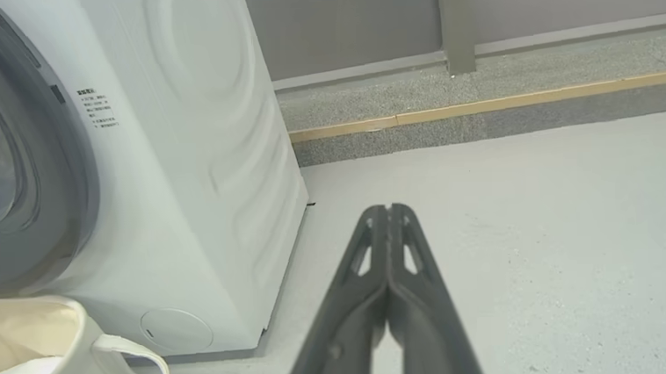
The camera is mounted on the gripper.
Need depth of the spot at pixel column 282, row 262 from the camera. 87.4 cm
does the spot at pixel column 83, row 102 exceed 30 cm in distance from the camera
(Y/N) Y
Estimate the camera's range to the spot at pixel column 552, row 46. 128.1 cm
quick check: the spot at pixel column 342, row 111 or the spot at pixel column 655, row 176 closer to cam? The spot at pixel column 655, row 176
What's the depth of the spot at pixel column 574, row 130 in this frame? 108.8 cm
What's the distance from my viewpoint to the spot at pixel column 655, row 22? 121.6 cm
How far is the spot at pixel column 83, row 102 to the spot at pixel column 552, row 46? 129.7 cm
